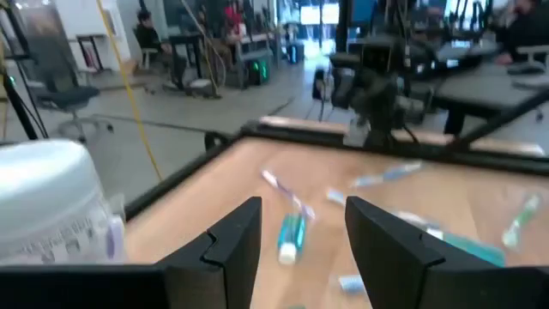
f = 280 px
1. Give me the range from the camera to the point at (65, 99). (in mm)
2898
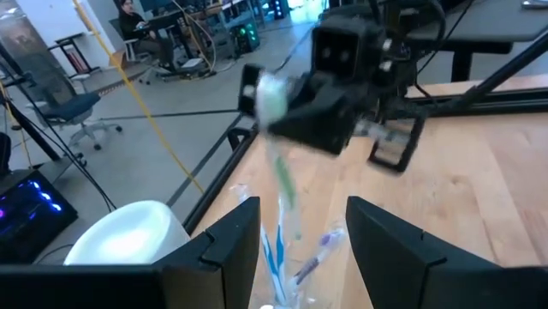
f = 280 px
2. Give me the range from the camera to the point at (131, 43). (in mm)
4538
